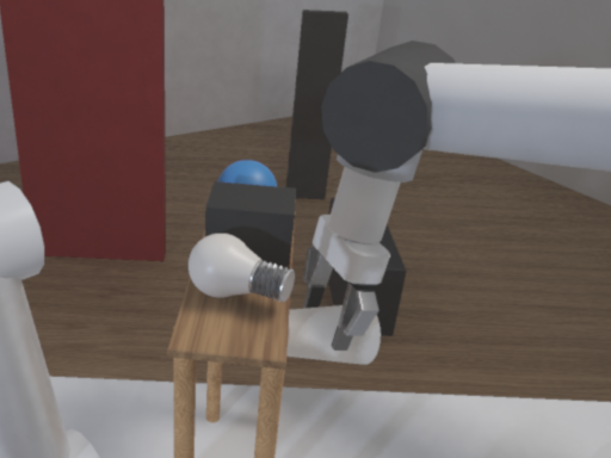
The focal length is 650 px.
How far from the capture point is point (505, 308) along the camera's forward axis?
218.4 centimetres

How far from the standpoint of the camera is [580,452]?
0.80m

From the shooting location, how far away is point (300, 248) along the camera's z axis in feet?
7.86

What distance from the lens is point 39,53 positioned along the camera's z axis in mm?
1843

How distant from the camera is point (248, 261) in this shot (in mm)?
470

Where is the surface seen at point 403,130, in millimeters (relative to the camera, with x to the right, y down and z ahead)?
(92, -93, 635)

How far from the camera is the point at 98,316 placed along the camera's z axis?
1897 millimetres

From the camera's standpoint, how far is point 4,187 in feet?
1.32

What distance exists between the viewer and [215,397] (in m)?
0.75

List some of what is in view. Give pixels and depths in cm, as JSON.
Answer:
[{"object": "bulb", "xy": [236, 270], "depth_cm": 46.6}, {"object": "box", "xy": [254, 218], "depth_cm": 50.6}]

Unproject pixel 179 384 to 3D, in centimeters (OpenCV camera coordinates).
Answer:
(-9.4, 11.6, 46.9)
